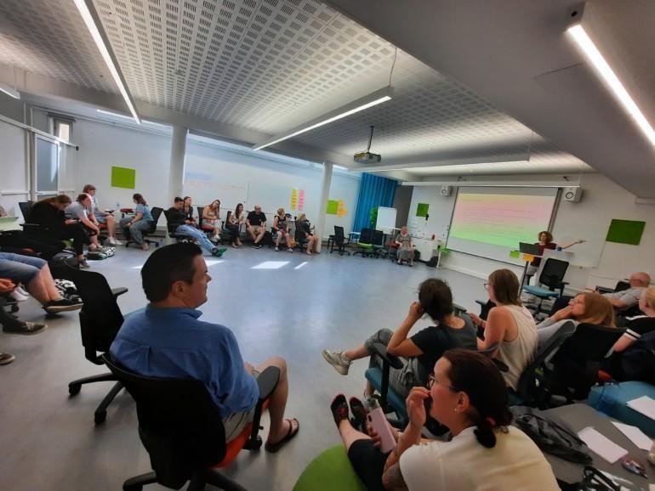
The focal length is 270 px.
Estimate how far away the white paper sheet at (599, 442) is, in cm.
120.6
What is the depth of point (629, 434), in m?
1.29
